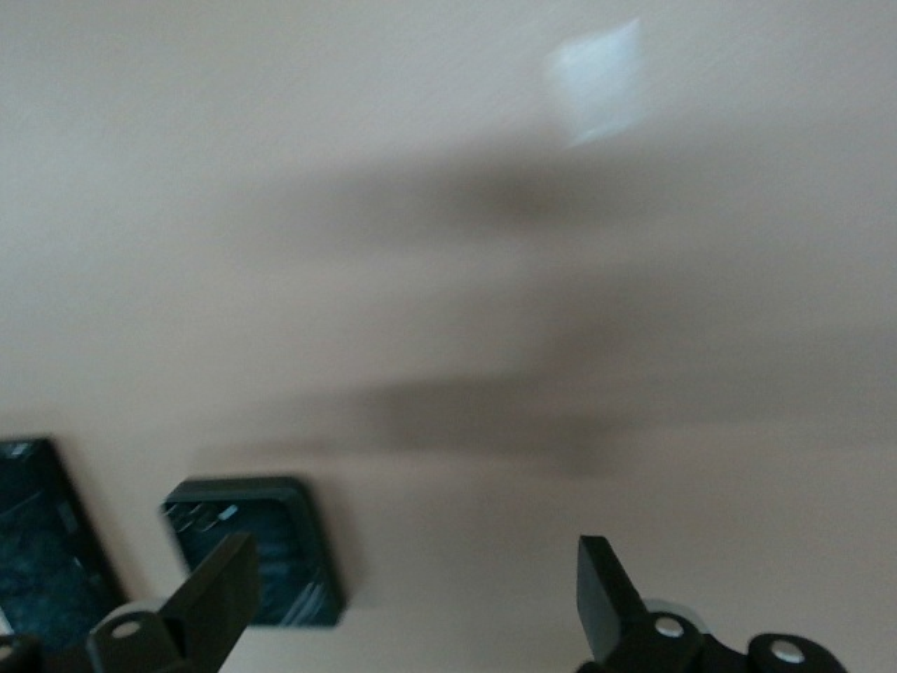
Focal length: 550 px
the longer black slab located at (x=42, y=522) offset from the fingertips along pointing direction - 4.2 inches
the lilac phone located at (x=45, y=554) from gripper fingertips - 9.5 inches
required lateral move for the longer black slab located at (x=42, y=522) - left
